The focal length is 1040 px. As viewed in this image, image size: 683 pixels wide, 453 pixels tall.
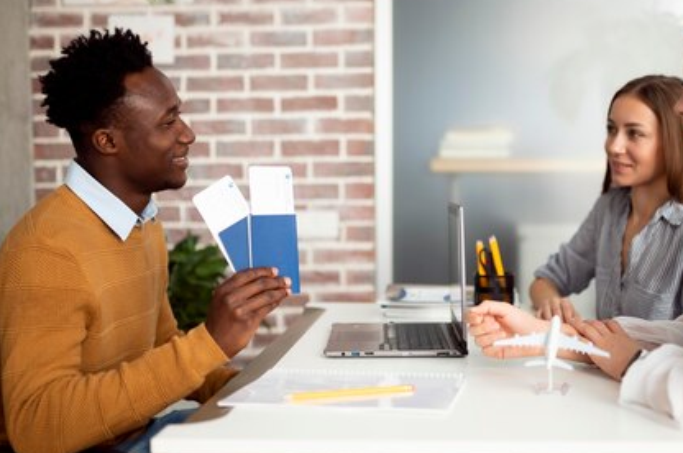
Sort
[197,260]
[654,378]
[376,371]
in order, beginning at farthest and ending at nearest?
[197,260]
[376,371]
[654,378]

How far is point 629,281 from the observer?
254 centimetres

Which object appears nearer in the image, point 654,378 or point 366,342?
point 654,378

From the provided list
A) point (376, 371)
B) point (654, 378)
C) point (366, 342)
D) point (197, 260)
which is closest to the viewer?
point (654, 378)

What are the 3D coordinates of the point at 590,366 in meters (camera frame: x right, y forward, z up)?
(0.44, 1.83, -0.25)

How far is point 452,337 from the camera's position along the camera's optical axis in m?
2.14

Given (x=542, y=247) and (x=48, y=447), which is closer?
(x=48, y=447)

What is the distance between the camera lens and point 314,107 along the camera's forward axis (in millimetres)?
3662

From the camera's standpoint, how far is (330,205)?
3.68 meters

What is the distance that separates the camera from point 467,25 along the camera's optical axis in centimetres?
365

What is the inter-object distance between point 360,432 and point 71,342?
1.90 ft

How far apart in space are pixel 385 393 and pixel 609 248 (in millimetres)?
1341

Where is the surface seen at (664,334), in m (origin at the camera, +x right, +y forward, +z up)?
(0.59, 1.87, -0.20)

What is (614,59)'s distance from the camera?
11.8 feet

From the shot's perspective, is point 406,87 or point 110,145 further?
point 406,87

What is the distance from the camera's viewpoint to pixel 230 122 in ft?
12.1

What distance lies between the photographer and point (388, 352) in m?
1.99

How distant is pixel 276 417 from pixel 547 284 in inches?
63.2

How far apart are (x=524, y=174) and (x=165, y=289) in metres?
1.77

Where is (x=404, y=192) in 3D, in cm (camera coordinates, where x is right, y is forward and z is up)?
(23, 373, 12)

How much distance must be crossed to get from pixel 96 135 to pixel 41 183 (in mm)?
1859

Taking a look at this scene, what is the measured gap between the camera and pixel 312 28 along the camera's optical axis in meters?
3.64

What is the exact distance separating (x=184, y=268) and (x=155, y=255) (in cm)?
119
